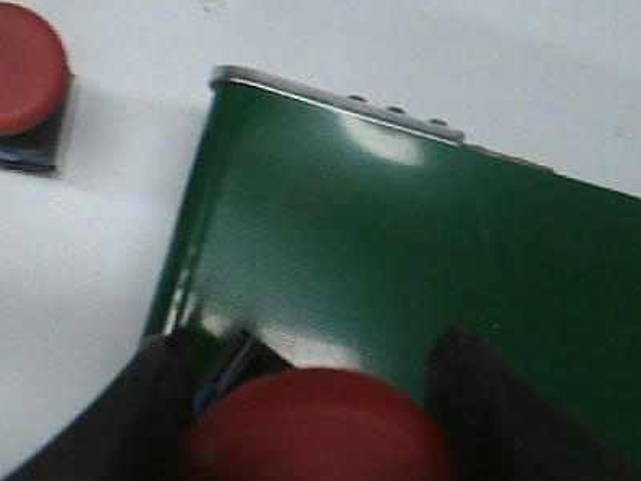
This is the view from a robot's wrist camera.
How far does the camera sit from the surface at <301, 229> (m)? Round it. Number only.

0.24

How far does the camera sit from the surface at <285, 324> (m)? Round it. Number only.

0.23

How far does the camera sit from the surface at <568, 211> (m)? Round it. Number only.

0.26

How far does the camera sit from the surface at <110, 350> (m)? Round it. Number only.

0.29

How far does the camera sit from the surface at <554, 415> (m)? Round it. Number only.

0.10

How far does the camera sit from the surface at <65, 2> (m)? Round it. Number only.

0.30

